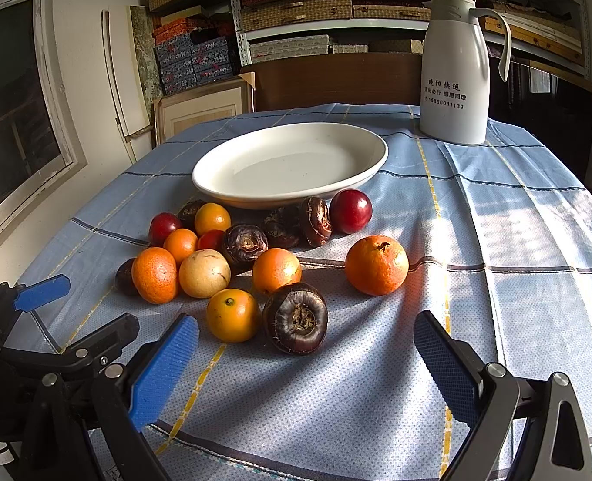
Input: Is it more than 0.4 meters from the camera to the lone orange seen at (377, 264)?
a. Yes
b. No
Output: b.
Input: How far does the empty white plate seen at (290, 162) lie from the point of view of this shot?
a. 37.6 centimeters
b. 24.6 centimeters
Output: a.
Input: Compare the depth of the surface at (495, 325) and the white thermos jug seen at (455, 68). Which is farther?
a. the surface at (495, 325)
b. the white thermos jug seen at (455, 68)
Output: b.
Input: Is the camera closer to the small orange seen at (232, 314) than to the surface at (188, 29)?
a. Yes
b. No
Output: a.
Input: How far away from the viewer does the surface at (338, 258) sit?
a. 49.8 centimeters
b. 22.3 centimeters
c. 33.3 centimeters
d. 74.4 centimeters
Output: b.
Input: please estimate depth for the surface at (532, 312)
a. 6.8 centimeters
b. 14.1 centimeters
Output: b.
